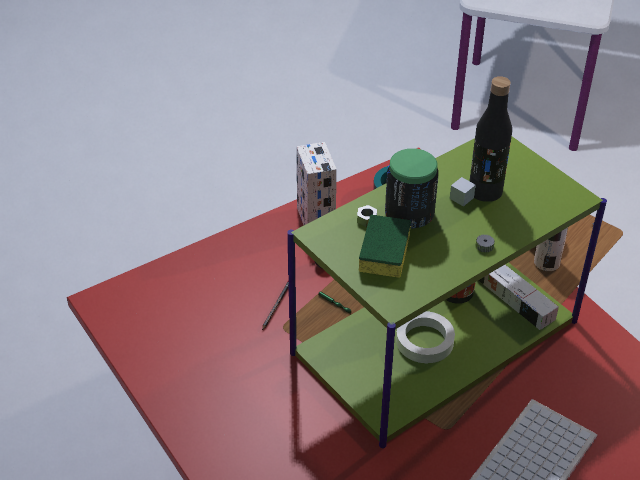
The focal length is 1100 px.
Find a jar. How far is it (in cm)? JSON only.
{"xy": [412, 186], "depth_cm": 178.4}
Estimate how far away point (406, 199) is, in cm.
180.2
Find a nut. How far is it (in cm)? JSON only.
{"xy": [365, 213], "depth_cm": 187.2}
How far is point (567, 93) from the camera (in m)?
3.69
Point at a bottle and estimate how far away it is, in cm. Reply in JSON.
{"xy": [492, 144], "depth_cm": 181.6}
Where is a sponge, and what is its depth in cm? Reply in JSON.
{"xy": [384, 246], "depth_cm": 177.3}
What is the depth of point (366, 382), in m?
1.99
